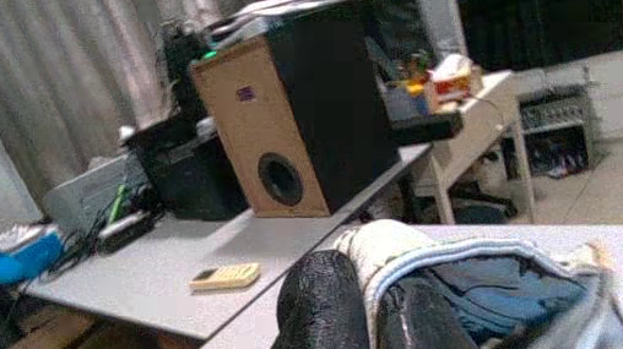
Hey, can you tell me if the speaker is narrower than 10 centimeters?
no
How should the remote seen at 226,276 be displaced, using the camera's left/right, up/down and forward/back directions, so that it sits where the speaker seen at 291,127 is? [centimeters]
right 10 centimeters; up 24 centimeters; forward 5 centimeters
